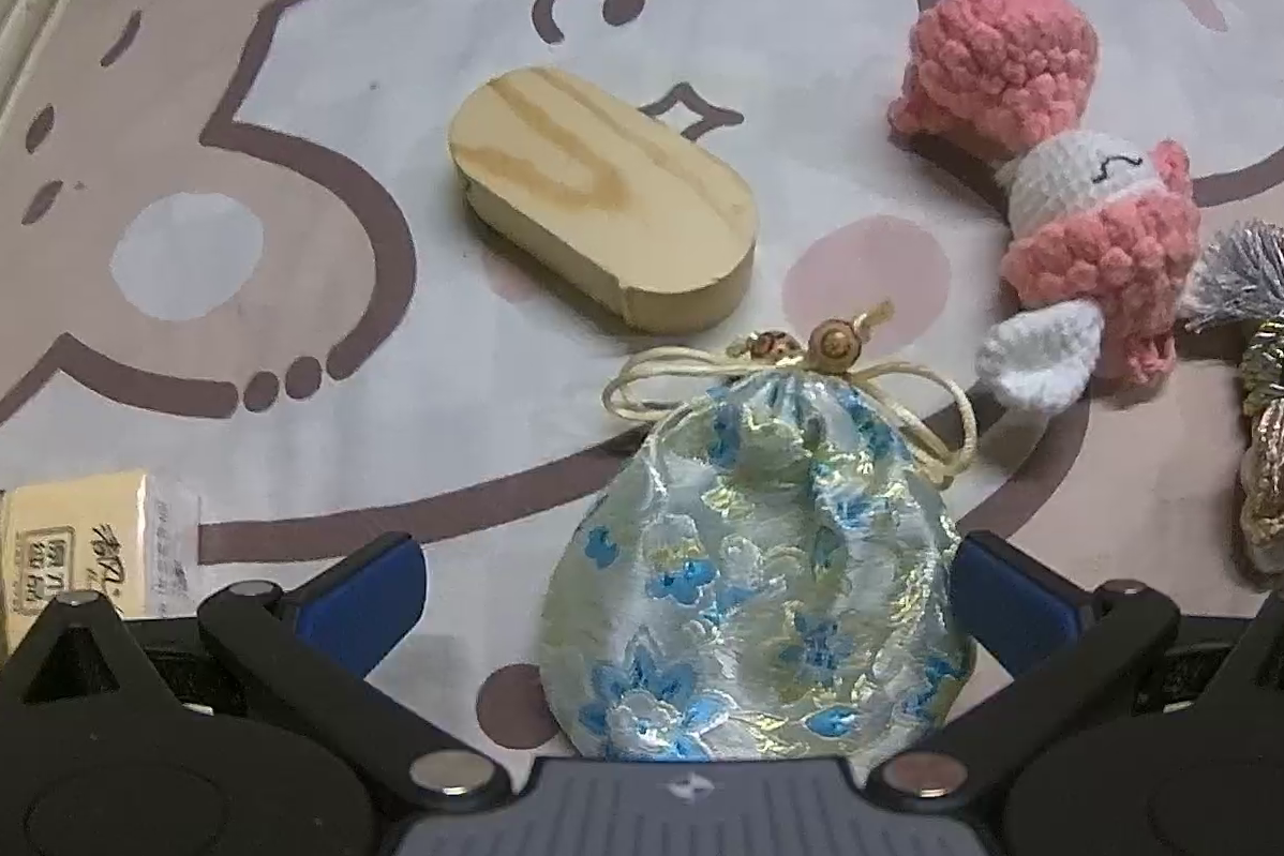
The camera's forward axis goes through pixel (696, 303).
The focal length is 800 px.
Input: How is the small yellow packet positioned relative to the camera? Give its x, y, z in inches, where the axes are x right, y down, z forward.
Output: -6.1, 1.9, 6.1
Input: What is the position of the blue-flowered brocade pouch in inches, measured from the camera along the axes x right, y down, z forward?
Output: 0.5, 1.7, 6.0
